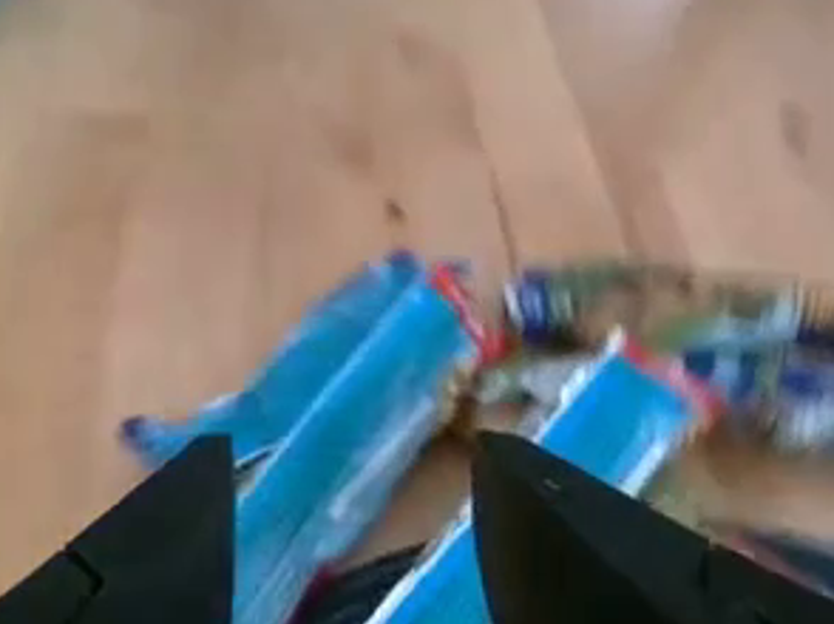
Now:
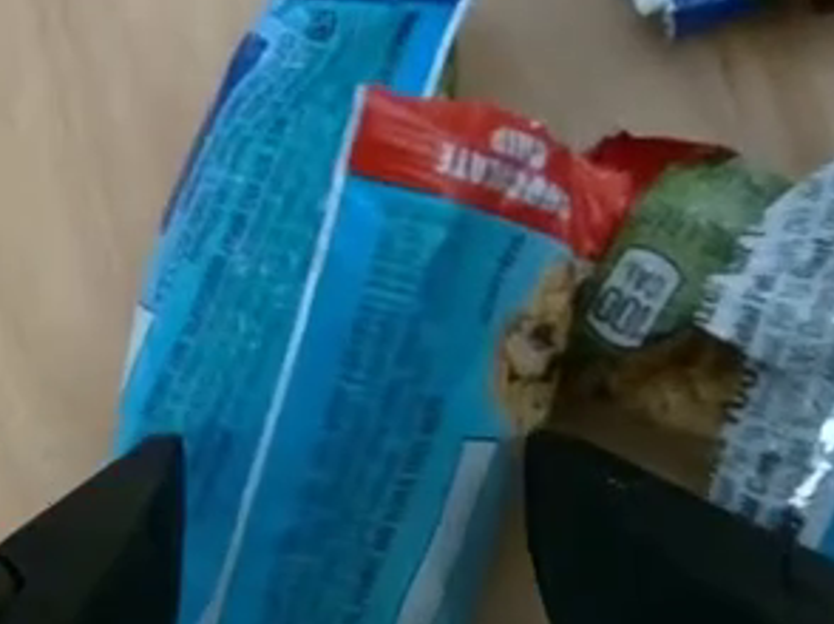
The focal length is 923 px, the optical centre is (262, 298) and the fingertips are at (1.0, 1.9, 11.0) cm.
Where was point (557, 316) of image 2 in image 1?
[467, 378]
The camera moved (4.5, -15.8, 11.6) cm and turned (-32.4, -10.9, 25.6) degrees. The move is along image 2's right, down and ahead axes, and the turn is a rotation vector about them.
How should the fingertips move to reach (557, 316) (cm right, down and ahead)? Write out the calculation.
In image 1: (467, 378)
Lens distortion: small
With the camera's turn undone = (467, 378) rotated by (32.4, 10.9, -25.6) degrees = (593, -353)
Disparity in y = -353 − 316 = -669 px
Pixels from centre = -353 − 298 = -651 px
Depth = (focal length × move down − pixels from centre × move ahead) / disparity = (923 × (-15.8) − (-651) × 11.6) / (-669) = (-14583.4 − (-7551.6)) / (-669) = -7031.8 / (-669) = 10.5 cm
Right of the camera = (x − centre x) × depth / focal length = (557 − 262) × 10.5 / 923 = 3.4 cm
Down from the camera = (y − centre y) × depth / focal length = (316 − 298) × 10.5 / 923 = 0.2 cm
From the fingertips = (right, down, depth) − fingertips = (3.4, 0.2, 10.5) − (1.0, 1.9, 11.0) = (2.4, -1.7, -0.5) cm
Between the fingers? maybe
